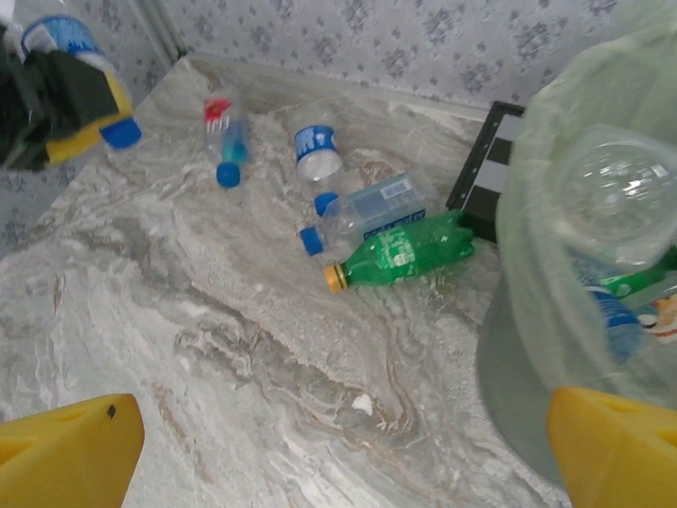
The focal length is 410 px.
range to the bin at (546,201) (cm): 17.1
depth of the green bottle at (401,253) (cm): 42.2
range the green bottle at (401,253) to the bin at (546,201) (cm): 25.3
pixel (437,243) z-depth (cm): 42.6
pixel (314,256) → pixel (456,291) length (cm): 16.9
true distance pixel (334,307) to pixel (345,414) (cm): 11.4
sensor-to-pixel (314,256) distance (cm): 50.0
